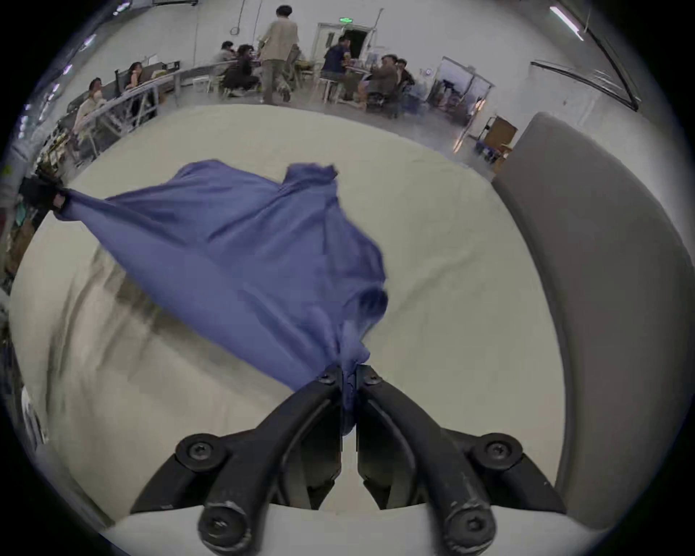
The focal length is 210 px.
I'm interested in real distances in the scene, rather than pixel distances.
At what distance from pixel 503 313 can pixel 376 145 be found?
0.641 metres

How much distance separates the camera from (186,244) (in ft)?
0.607

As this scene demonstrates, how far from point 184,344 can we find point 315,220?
0.245 meters

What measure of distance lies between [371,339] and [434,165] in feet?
2.346

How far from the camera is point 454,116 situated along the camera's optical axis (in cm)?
462.4

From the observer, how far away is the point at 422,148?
0.746 metres

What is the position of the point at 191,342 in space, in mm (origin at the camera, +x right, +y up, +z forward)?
(-194, -80, 200)

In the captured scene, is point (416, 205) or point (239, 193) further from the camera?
point (416, 205)

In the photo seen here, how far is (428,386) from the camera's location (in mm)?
237

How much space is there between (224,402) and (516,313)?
545mm

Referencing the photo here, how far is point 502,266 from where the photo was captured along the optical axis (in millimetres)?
424

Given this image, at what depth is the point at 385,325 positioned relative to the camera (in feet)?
0.893

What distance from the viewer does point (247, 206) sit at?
0.246 m

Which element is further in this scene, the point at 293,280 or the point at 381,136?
the point at 381,136

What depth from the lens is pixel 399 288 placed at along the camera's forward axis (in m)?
0.310

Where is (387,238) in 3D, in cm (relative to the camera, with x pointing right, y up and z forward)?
(7.2, 7.1, 36.3)

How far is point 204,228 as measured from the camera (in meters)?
0.202

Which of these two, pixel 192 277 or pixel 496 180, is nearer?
pixel 192 277

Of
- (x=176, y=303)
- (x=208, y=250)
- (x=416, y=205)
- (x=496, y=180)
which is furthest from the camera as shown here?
(x=496, y=180)

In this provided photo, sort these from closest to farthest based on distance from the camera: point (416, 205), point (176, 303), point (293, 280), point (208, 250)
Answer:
point (176, 303) → point (208, 250) → point (293, 280) → point (416, 205)

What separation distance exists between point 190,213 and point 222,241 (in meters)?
0.083

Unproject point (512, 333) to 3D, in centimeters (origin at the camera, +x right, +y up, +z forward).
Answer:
(33.2, -11.1, 32.0)

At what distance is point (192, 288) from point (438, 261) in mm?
384
